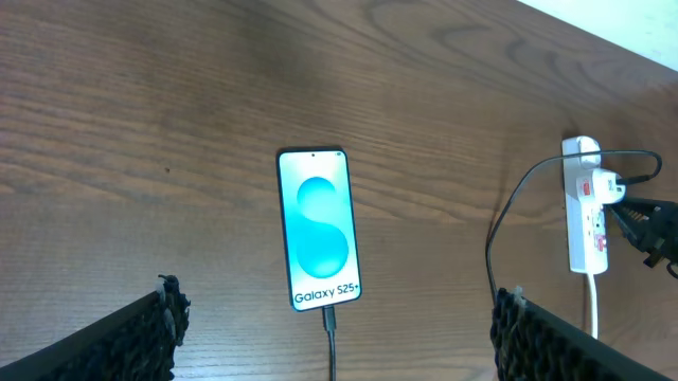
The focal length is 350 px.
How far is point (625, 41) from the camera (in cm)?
62.5
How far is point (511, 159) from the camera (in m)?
0.483
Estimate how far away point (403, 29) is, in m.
0.430
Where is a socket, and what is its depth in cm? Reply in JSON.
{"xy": [587, 241], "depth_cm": 49.4}
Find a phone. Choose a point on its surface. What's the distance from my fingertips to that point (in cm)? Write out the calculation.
Where the fingertips would meet: at (338, 312), depth ≈ 9.5 cm
Phone: at (314, 184), depth ≈ 34.7 cm
Forward = object depth - fingertip depth = 34.7 - 9.5 = 25.2 cm
Right of the fingertips ≈ -2.7 cm
Down from the fingertips ≈ -4.0 cm
Straight-line distance = sqrt(forward^2 + right^2 + down^2) = sqrt(25.2^2 + (-2.7)^2 + (-4.0)^2) = 25.7 cm
